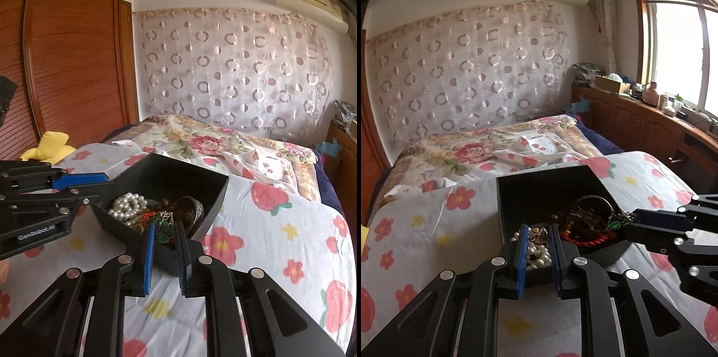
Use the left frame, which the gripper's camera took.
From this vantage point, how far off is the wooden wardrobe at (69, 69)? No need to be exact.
0.64 metres.
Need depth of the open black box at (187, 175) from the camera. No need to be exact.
0.23 metres.
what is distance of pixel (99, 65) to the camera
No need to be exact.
0.82 metres.
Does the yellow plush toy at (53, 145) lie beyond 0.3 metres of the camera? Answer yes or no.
Yes.
